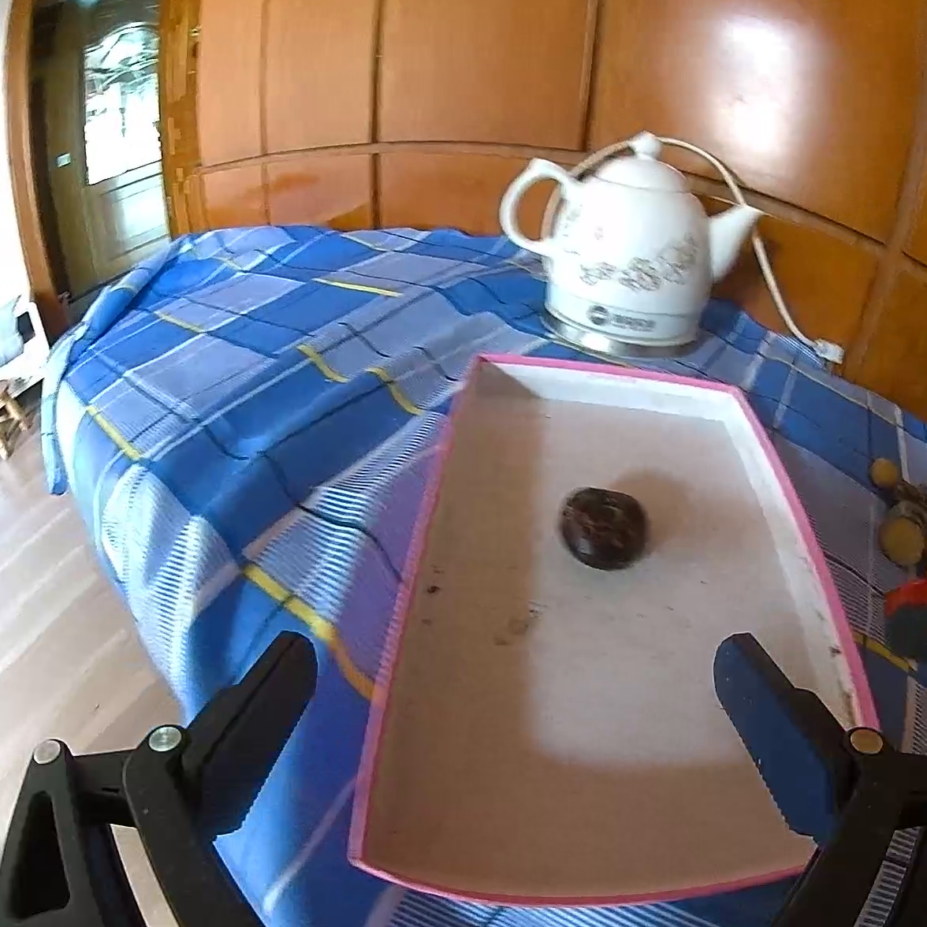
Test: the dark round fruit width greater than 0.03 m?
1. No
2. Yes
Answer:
2
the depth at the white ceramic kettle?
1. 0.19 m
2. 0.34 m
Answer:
2
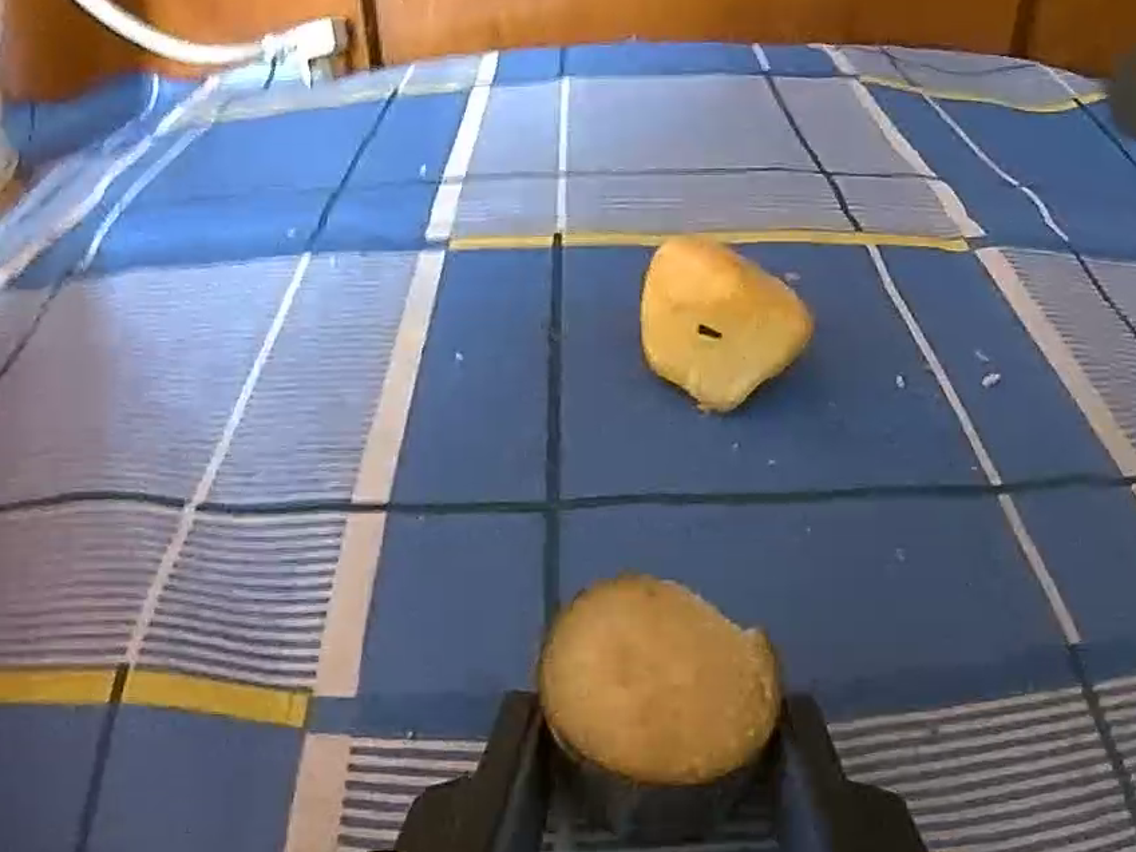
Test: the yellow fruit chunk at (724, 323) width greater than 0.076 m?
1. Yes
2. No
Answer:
2
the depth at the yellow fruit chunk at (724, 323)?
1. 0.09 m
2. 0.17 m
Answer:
2
